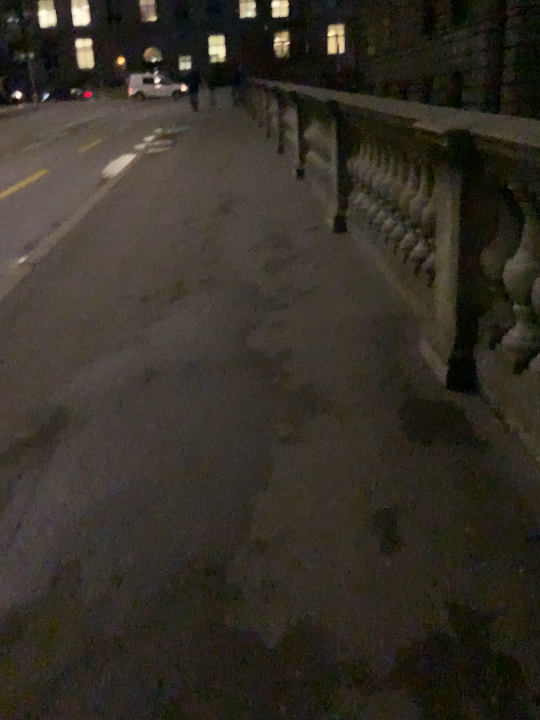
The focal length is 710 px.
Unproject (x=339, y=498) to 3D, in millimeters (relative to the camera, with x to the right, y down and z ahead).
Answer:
(225, 446, 2328)

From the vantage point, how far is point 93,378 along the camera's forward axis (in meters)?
3.43

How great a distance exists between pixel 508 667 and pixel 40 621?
118 cm

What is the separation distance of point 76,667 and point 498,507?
1.28m

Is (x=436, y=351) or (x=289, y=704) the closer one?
(x=289, y=704)

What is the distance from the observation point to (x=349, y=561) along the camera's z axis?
204 centimetres

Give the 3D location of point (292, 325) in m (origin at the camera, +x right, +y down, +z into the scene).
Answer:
(0.12, -0.19, 3.88)

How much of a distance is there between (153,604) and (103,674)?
25 centimetres

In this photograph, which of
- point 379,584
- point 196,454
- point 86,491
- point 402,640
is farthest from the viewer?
point 196,454

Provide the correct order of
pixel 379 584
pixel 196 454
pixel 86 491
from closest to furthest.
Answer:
pixel 379 584 < pixel 86 491 < pixel 196 454

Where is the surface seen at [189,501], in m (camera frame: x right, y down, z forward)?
(-0.26, 0.47, 2.38)

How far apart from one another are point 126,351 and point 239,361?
65cm

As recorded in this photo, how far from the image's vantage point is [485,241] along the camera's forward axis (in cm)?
282

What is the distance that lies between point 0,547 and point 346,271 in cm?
308

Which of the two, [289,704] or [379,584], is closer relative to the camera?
[289,704]

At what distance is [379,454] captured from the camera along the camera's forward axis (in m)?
2.56

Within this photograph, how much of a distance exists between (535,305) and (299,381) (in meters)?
1.12

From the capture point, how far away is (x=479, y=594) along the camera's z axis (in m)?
1.86

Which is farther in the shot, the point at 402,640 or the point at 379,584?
the point at 379,584

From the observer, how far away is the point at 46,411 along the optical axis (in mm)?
3124

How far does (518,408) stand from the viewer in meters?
2.47

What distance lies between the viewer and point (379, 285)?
174 inches

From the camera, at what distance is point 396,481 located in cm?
240
